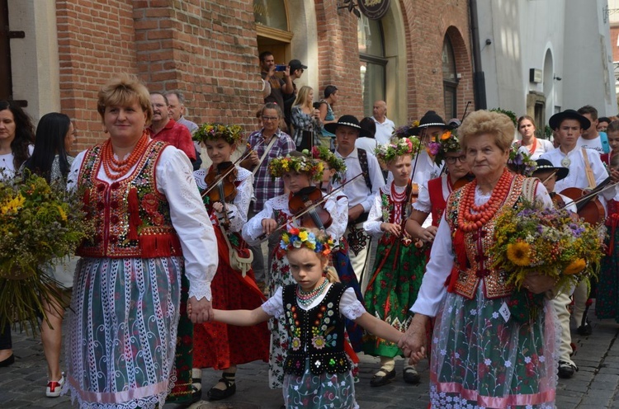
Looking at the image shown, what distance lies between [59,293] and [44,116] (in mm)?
2351

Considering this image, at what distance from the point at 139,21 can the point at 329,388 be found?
22.0 ft

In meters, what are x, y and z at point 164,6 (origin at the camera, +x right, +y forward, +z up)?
(-1.72, 9.73, 2.36)

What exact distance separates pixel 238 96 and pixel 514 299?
768 cm

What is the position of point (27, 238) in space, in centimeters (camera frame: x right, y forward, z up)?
(-131, 380, -16)

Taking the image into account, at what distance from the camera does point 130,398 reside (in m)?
3.98

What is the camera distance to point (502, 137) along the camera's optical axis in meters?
4.01

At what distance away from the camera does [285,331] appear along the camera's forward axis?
5.45 m

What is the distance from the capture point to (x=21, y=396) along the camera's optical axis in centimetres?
589

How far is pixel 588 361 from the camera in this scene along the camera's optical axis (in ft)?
22.2

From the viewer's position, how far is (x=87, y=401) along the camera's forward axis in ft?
13.4

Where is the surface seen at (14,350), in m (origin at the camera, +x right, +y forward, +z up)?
(-2.60, 7.21, -1.29)

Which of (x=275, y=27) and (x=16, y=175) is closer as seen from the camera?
(x=16, y=175)

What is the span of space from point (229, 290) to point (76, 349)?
186 centimetres

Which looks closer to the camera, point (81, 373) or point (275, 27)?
point (81, 373)

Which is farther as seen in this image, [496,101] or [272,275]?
[496,101]

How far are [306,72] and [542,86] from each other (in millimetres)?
16415

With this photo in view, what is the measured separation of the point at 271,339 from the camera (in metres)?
5.66

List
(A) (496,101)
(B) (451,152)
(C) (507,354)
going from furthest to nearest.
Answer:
(A) (496,101) > (B) (451,152) > (C) (507,354)

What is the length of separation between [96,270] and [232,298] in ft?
6.32

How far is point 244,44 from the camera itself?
11203 mm

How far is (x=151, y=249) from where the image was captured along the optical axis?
4082 mm

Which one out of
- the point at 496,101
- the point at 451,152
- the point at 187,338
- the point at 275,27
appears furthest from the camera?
the point at 496,101
